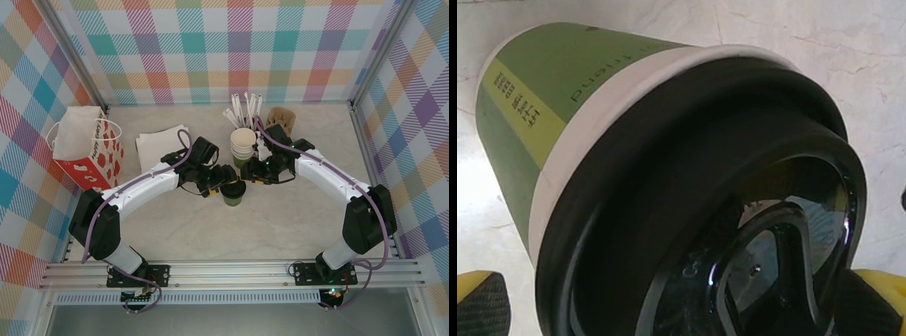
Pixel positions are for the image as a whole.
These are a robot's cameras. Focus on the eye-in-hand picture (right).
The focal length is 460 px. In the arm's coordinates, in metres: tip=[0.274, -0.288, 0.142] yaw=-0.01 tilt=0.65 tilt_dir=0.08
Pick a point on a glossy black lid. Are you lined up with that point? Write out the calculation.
Glossy black lid: at (709, 247)
Where the gripper would land if lowered vertically: (671, 293)
Gap right in the image ≈ 0.004 m
Gap up in the image ≈ 0.013 m
Image right, in the arm's axes = (cos(yaw), sin(yaw)) = (cos(-0.01), sin(-0.01)) = (1.000, -0.010)
Image up, in the arm's axes = (-sin(yaw), cos(yaw)) = (0.010, 1.000)
Move = gap right × image right + gap up × image up = 0.004 × (1.000, -0.010) + 0.013 × (0.010, 1.000) = (0.004, 0.013) m
New position = tip + move = (0.274, -0.288) + (0.004, 0.013) = (0.278, -0.275) m
Length of the move = √(0.004² + 0.013²) = 0.014 m
Lined up (within 0.02 m)? 0.014 < 0.02, so yes
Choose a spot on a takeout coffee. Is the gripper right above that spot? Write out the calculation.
Takeout coffee: at (531, 114)
Where the gripper would land if lowered vertically: (671, 293)
Gap right in the image ≈ -0.007 m
Gap up in the image ≈ 0.025 m
Image right, in the arm's axes = (cos(yaw), sin(yaw)) = (cos(-0.01), sin(-0.01)) = (1.000, -0.010)
Image up, in the arm's axes = (-sin(yaw), cos(yaw)) = (0.010, 1.000)
Move = gap right × image right + gap up × image up = -0.007 × (1.000, -0.010) + 0.025 × (0.010, 1.000) = (-0.007, 0.025) m
New position = tip + move = (0.274, -0.288) + (-0.007, 0.025) = (0.267, -0.263) m
Length of the move = √((-0.007)² + 0.025²) = 0.026 m
Lined up (within 0.02 m)? 0.026 ≥ 0.02, so no
